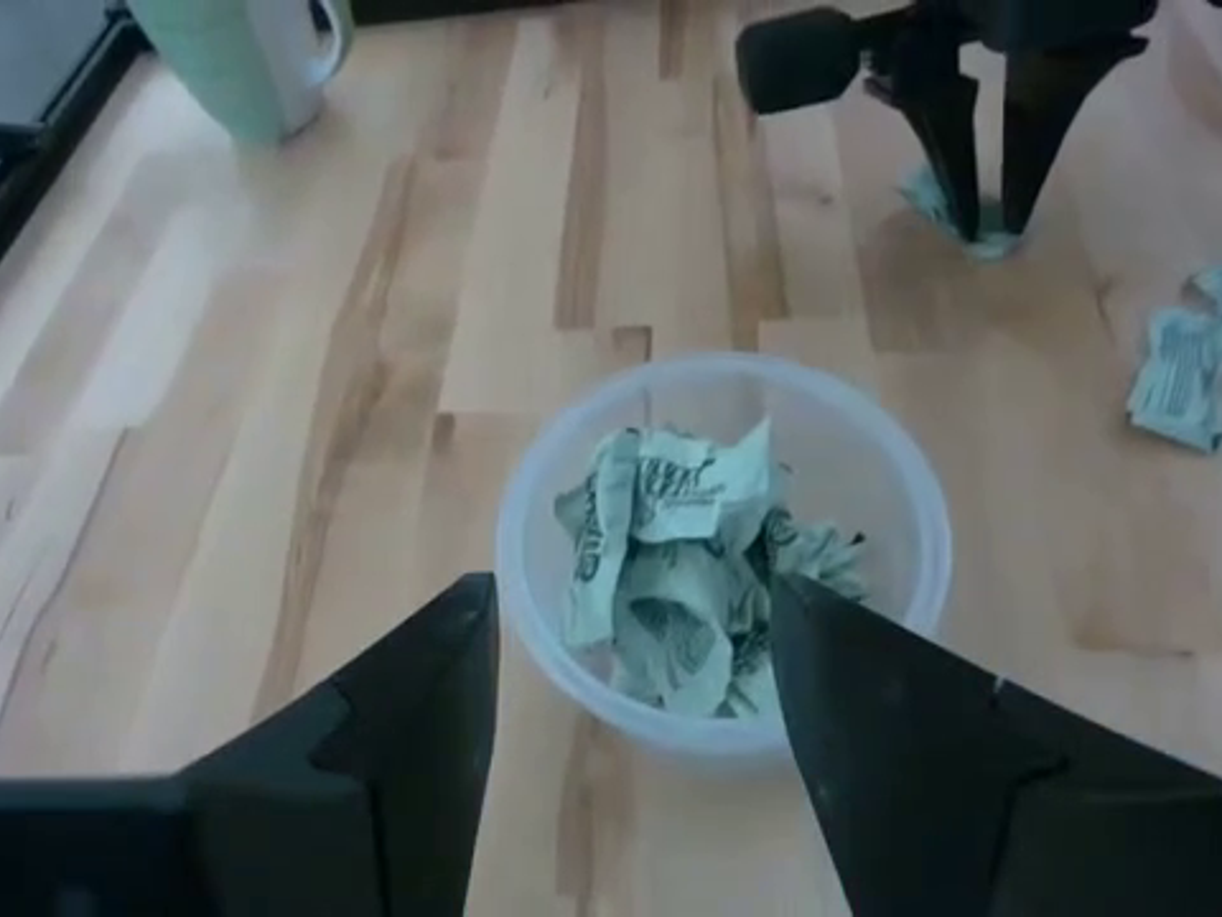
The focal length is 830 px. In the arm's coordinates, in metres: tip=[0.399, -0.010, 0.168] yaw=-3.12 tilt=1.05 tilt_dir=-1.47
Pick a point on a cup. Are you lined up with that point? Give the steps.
Cup: pixel (253, 62)
Going straight down, the gripper lands at: (671, 892)
Offset right in the image ≈ -0.184 m
Offset up in the image ≈ 0.381 m
Image right, in the arm's axes = (cos(yaw), sin(yaw)) = (cos(-3.12), sin(-3.12)) = (-1.000, -0.022)
Image up, in the arm's axes = (-sin(yaw), cos(yaw)) = (0.022, -1.000)
Move = offset right × image right + offset up × image up = -0.184 × (-1.000, -0.022) + 0.381 × (0.022, -1.000) = (0.192, -0.377) m
New position = tip + move = (0.399, -0.010) + (0.192, -0.377) = (0.591, -0.387) m
Length of the move = √(0.192² + (-0.377)²) = 0.423 m
Lined up (within 0.02 m)? 0.423 ≥ 0.02, so no
